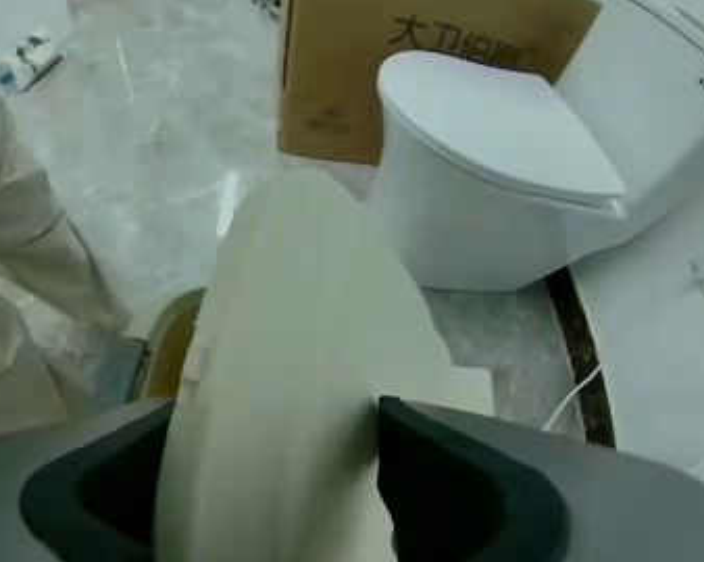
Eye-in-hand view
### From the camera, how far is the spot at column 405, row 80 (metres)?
0.448 m

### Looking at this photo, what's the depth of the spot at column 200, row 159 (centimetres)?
76.2 cm

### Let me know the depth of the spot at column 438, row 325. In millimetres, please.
750 mm

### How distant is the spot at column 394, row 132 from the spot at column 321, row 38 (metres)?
0.340 m

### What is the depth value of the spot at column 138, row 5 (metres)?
1.149 m

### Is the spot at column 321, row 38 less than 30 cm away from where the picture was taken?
no

